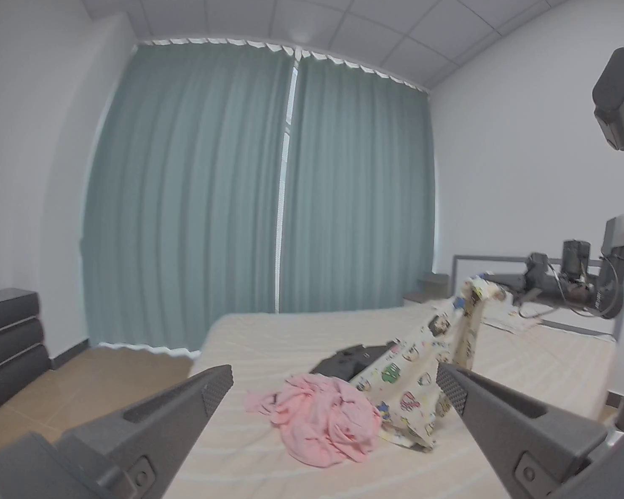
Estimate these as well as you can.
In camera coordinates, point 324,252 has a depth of 180 centimeters.
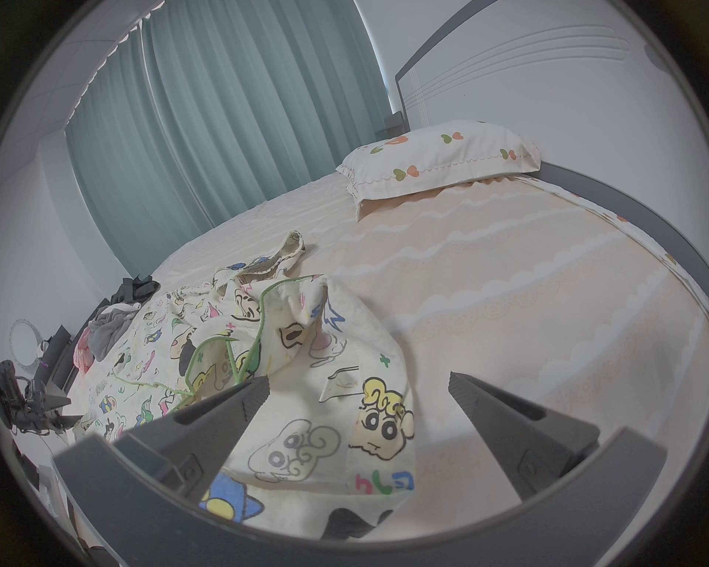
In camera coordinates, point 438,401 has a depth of 9 centimeters.
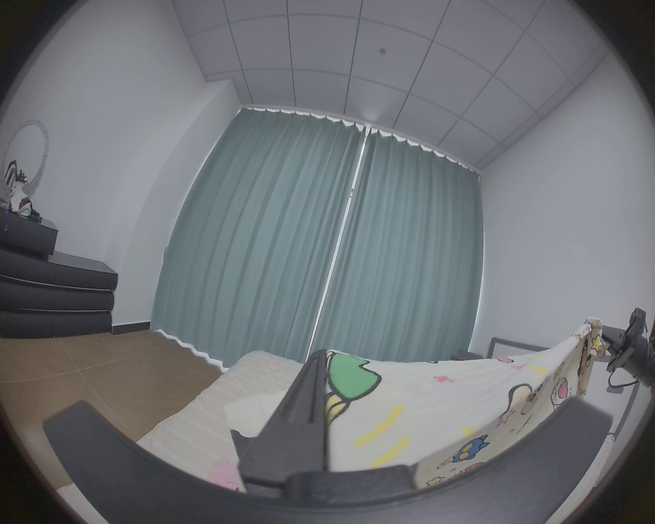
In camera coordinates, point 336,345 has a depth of 137 centimeters.
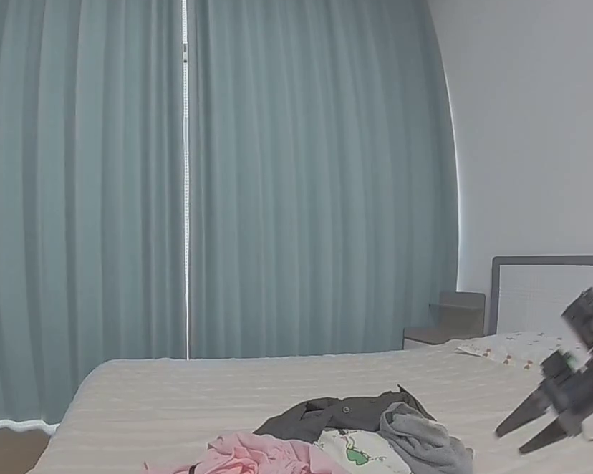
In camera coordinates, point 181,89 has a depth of 174 centimeters.
